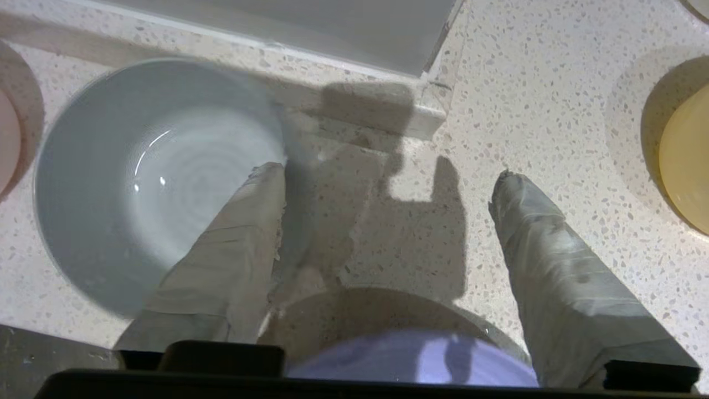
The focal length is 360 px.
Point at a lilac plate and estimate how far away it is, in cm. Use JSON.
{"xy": [409, 360], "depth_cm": 19.6}
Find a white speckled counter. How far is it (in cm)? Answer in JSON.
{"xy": [543, 83], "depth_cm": 22.7}
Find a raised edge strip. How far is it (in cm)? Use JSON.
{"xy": [359, 117], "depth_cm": 21.0}
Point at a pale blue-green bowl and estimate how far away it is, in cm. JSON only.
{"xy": [139, 183], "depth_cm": 20.2}
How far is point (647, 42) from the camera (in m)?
0.23
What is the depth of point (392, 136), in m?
0.22
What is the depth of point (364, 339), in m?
0.20
